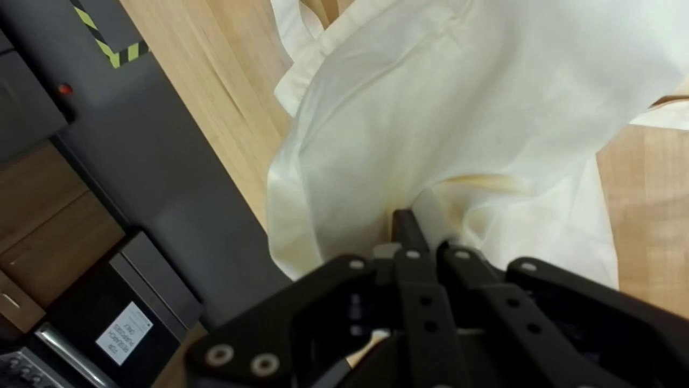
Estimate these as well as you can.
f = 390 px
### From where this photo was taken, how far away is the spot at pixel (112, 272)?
241.4 cm

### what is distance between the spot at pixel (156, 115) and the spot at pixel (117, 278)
112.9 cm

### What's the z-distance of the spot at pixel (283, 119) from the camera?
41.0 cm

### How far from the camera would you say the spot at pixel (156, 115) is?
196.6 cm

